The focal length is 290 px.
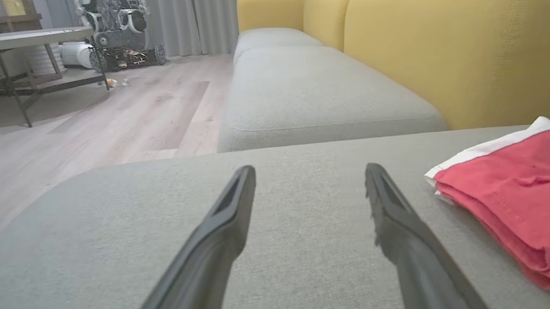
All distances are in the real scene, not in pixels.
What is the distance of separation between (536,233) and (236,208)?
0.257 meters

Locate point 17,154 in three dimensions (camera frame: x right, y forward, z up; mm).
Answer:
(-1155, 1366, 2)

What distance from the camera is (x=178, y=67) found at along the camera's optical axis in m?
2.947

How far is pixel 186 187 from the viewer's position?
0.372m

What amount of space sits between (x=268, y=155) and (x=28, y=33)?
217.8 cm

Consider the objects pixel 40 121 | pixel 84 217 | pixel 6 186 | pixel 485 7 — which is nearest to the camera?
pixel 84 217

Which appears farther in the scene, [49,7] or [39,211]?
[49,7]

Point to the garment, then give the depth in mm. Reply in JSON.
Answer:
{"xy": [546, 207], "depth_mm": 217}

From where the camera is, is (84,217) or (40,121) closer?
(84,217)

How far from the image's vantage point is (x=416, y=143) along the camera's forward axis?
0.432 meters

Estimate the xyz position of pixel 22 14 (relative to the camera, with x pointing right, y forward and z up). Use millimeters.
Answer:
(-1980, 2333, 1099)

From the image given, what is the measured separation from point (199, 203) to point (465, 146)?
15.36 inches

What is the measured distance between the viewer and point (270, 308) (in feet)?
0.704

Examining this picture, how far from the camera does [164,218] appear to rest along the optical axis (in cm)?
32.2

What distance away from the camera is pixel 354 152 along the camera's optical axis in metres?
0.422

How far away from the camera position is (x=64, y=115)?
179.5 centimetres

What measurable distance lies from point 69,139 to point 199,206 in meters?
1.479

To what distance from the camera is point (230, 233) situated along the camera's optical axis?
0.080 metres
